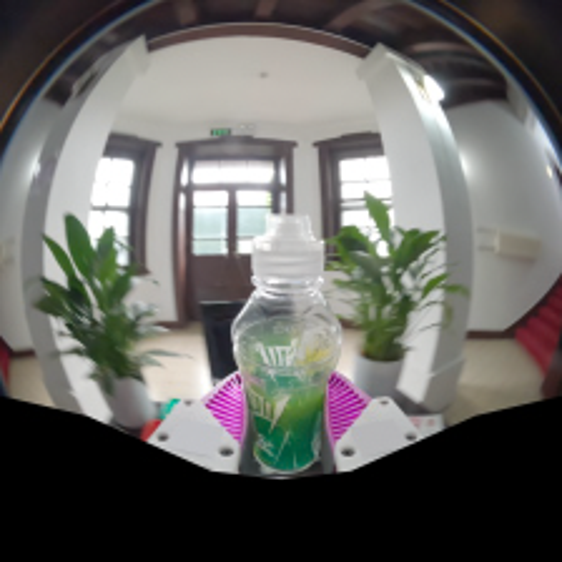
What's the as-the-crow-flies distance from pixel <229, 347> to pixel <375, 174>?
1. 3.06 m
2. 9.04 m
3. 6.30 m
4. 4.39 m
1.
which one is more distant pixel <104, 209> or pixel <355, 126>
1. pixel <104, 209>
2. pixel <355, 126>
2.
how far away is pixel <375, 360> from the camera in this shot
1. 0.33 m
2. 0.53 m
2.
Pixel <377, 352> or pixel <375, 174>, farther from camera?
1. pixel <377, 352>
2. pixel <375, 174>
2.
Camera distance of pixel <146, 176>?
1. 1.31 m
2. 2.60 m
2.
Pixel <229, 347> closer than 0.4 m to the lens?
1. Yes
2. No
2.
Please determine how far apart pixel <146, 176> and pixel <355, 126> are.
1. 0.38 m
2. 0.78 m
3. 3.33 m
4. 1.61 m
3.
What distance is there between pixel <104, 209> and pixel <377, 352>?
1. 1.32 m
2. 2.19 m
3. 3.63 m
3.
